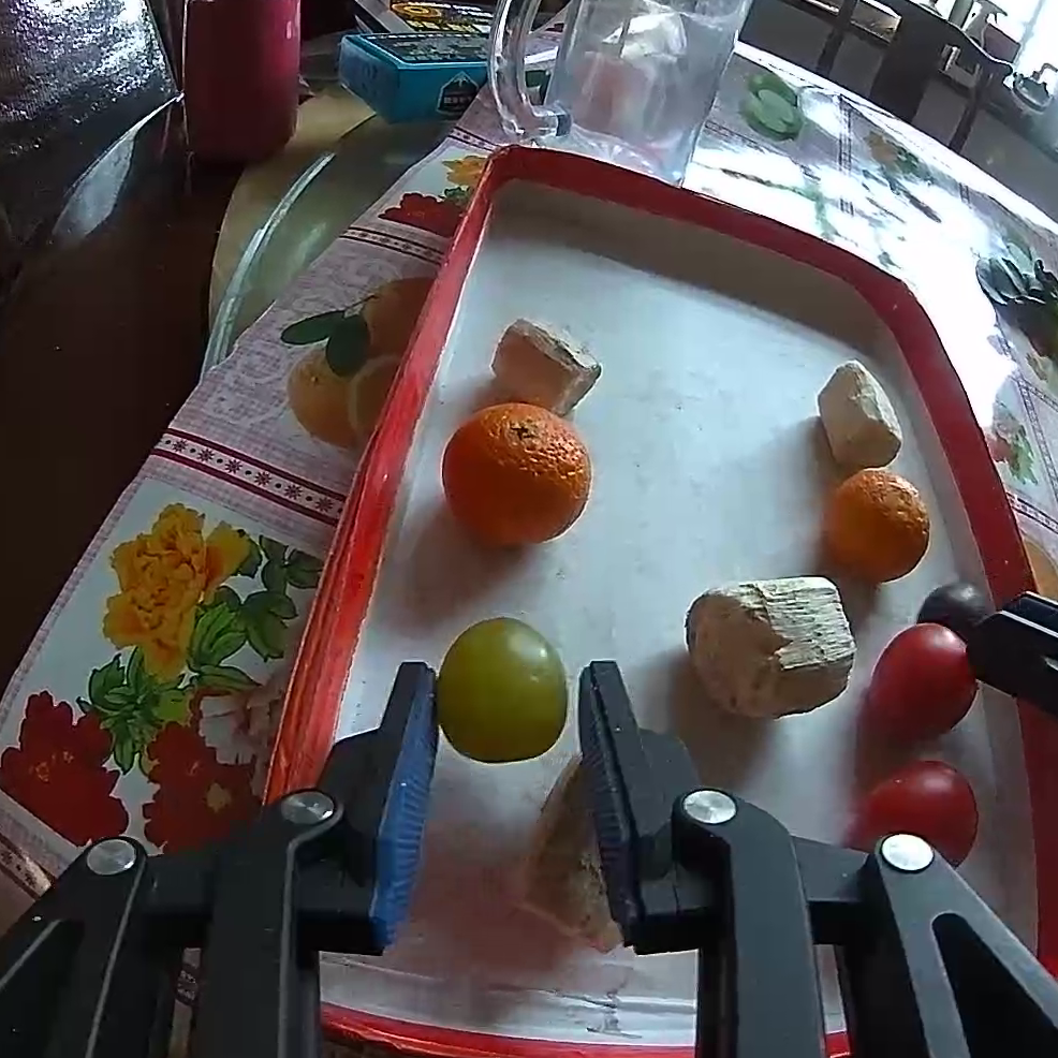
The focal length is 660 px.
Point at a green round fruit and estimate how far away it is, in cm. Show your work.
Position in the image: (499, 680)
Edge pixels: (502, 618), (502, 762)
Size in the image = 762 - 618 = 144 px
Physical size: about 2.6 cm
Depth = focal length * physical size / size in the image = 660 * 2.6 / 144 = 11.9 cm
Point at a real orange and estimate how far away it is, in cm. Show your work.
Position in the image: (517, 472)
Edge pixels: (442, 474), (590, 474)
Size in the image = 590 - 442 = 148 px
Physical size: about 3.5 cm
Depth = focal length * physical size / size in the image = 660 * 3.5 / 148 = 15.6 cm
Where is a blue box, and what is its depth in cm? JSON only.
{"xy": [405, 75], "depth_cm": 29.8}
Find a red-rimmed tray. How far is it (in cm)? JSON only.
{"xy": [714, 312], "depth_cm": 25.4}
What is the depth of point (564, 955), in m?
0.114
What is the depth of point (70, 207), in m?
0.286
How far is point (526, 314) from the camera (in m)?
0.226
